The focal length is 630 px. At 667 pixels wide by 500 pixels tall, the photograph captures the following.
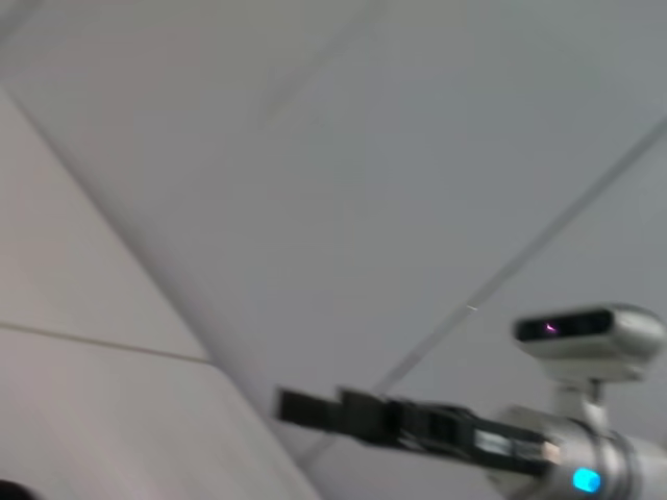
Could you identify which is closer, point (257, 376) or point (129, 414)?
point (129, 414)

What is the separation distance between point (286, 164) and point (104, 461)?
1.547ft

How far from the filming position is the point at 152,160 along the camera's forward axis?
0.844 meters

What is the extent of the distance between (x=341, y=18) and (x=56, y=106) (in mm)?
403

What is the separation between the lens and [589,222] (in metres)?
0.743

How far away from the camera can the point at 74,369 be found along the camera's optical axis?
487mm

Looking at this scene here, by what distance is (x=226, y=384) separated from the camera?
76.5 cm

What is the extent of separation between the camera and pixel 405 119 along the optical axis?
793 mm

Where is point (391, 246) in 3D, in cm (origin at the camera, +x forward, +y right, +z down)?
(77.8, 8.0, -0.8)

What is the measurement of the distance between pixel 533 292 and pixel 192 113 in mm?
487

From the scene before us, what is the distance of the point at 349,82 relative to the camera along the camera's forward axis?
810 mm

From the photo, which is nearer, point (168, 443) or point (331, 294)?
point (168, 443)

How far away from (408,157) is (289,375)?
0.307 meters

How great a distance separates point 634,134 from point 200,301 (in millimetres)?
559

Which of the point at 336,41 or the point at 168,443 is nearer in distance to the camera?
the point at 168,443

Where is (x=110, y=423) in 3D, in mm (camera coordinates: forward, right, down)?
(471, -158, 126)

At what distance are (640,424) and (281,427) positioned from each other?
1.340ft

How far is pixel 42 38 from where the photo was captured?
2.911 ft

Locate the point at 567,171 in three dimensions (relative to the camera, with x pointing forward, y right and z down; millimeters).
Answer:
(753, 284, -96)

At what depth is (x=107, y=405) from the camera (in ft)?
1.597

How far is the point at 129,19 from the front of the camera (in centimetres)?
86.8
